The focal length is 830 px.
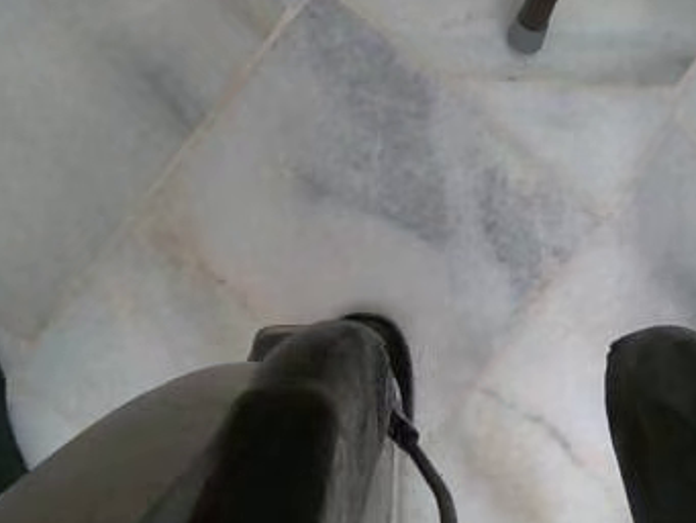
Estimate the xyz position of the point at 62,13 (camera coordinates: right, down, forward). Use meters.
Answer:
(-0.203, -0.177, 0.628)

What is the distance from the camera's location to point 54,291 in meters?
0.632

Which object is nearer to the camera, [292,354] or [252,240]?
[292,354]

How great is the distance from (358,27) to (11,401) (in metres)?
0.376

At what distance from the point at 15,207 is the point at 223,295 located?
6.41 inches

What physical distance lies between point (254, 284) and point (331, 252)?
62 millimetres

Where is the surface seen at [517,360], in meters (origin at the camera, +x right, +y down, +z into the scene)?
(0.128, 0.075, 0.609)

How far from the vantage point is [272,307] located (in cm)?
62.1

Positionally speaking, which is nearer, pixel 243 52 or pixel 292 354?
pixel 292 354

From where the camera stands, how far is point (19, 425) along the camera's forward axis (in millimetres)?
636

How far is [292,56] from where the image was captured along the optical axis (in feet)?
2.019

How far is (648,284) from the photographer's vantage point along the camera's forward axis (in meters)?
0.600

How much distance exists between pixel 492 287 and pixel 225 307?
0.199 m

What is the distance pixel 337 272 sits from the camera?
617 mm

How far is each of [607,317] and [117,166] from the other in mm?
379

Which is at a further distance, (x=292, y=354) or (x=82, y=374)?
(x=82, y=374)

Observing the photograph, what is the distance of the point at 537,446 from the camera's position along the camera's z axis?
610 mm

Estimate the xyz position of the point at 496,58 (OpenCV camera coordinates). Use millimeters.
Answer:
(110, -148, 604)

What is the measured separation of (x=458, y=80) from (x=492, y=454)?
0.280 m

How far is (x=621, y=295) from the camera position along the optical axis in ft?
1.975

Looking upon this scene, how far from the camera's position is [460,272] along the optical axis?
0.610 m
